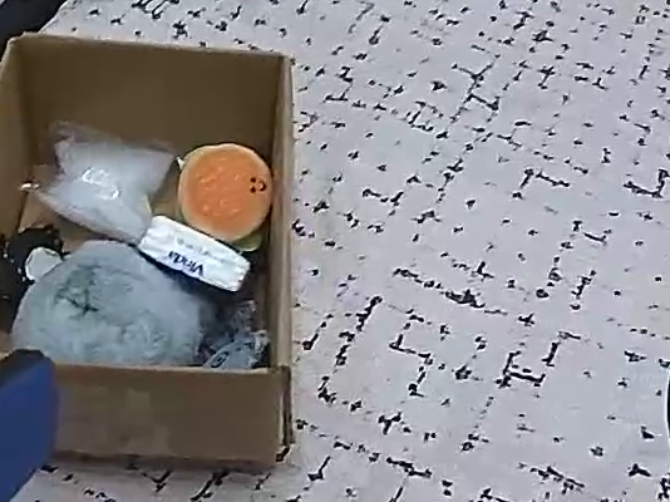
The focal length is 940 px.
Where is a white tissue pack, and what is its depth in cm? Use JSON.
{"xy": [196, 254], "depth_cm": 42.5}
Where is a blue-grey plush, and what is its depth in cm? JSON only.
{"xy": [108, 323], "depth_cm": 39.5}
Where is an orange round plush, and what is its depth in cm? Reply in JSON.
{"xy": [227, 188], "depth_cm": 47.1}
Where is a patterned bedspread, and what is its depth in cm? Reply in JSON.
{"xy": [604, 116], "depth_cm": 62.2}
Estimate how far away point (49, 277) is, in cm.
40.6
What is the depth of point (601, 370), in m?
0.47
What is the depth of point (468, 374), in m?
0.47
